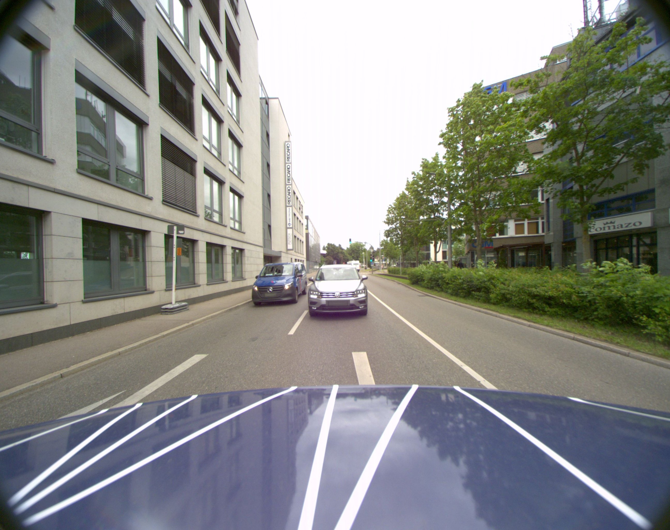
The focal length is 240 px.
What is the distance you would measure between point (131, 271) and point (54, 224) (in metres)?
2.44

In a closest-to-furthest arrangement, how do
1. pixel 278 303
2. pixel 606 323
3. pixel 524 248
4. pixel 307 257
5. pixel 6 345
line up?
pixel 6 345
pixel 606 323
pixel 278 303
pixel 524 248
pixel 307 257

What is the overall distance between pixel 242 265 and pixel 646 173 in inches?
884

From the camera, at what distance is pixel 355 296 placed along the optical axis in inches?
272

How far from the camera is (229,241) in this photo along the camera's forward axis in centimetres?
1346

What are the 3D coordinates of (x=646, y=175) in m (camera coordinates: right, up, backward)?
(15.33, 4.52, -11.61)

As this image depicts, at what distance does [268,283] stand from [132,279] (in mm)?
4534

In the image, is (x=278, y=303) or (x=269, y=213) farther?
(x=269, y=213)

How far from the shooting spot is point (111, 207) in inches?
254

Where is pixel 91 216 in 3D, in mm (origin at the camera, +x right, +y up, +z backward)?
(-6133, 1278, -5904)

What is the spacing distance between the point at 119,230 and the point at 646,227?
21900 millimetres

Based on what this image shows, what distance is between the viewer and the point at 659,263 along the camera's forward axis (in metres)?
11.2

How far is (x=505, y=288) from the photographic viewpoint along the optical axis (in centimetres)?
791

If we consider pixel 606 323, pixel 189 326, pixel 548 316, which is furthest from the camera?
pixel 189 326

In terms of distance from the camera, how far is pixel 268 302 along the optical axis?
9616 mm

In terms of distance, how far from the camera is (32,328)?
15.5ft

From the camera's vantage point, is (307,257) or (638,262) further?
(307,257)

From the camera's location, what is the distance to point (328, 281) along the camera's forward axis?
9208 mm

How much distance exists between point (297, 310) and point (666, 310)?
29.5 feet

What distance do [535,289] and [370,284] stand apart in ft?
50.3

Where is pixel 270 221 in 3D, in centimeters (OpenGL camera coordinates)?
(-745, 521, -2650)

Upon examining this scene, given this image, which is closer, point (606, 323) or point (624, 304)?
point (624, 304)

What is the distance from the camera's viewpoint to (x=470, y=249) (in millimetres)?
27261
